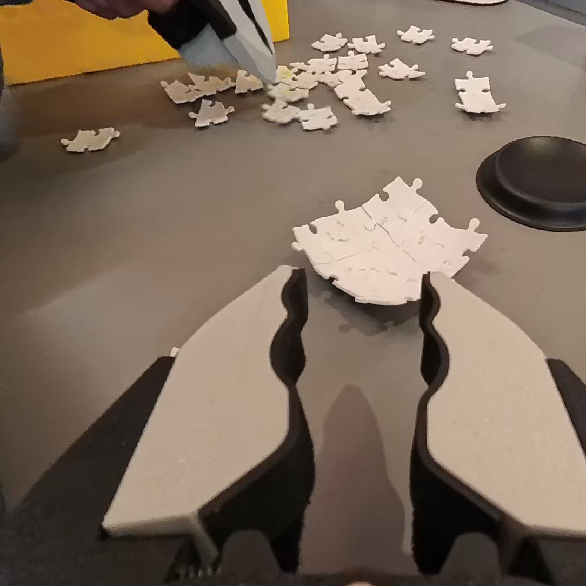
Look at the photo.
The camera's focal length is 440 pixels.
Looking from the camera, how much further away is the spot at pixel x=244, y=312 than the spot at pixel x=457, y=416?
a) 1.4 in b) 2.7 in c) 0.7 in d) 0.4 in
a

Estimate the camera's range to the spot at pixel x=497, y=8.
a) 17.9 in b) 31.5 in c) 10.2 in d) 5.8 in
a

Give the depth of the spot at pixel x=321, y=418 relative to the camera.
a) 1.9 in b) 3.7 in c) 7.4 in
c

